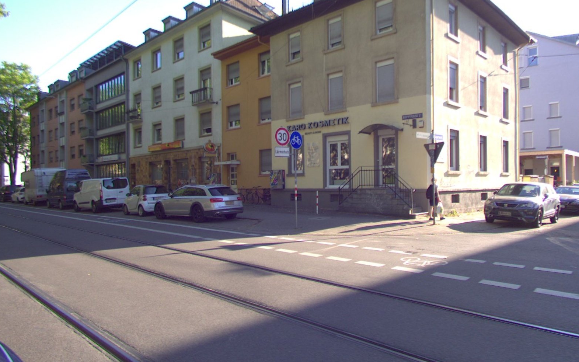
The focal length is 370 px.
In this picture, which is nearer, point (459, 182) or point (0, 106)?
point (459, 182)

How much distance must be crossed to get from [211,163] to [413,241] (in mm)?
19181

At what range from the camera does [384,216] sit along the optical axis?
1387 centimetres

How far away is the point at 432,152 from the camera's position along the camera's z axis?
12646 millimetres

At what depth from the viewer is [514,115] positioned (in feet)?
71.1

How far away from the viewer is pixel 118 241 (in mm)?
9814

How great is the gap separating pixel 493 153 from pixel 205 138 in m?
18.6

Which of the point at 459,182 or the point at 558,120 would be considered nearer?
the point at 459,182

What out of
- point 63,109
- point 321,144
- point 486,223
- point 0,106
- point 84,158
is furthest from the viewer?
point 0,106

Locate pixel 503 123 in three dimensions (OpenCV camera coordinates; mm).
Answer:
(12107, -3164, 20382)

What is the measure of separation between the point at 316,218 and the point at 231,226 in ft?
10.4

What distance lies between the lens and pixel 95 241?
992 cm

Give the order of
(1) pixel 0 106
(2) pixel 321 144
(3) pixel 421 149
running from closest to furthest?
(3) pixel 421 149 < (2) pixel 321 144 < (1) pixel 0 106

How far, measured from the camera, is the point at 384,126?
16.0 meters

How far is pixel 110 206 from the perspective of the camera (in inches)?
866

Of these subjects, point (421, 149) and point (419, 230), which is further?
point (421, 149)

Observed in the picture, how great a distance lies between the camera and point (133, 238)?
10386 mm

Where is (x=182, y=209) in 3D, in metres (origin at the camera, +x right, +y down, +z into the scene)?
(-4.38, 1.16, 15.31)

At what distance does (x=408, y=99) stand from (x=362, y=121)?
93.0 inches

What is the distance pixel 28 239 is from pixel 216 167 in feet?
51.2

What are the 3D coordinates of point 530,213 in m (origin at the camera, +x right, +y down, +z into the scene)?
(8.32, 1.09, 12.44)

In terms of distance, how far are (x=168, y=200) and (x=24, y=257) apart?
8.47 metres

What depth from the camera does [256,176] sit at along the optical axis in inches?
901
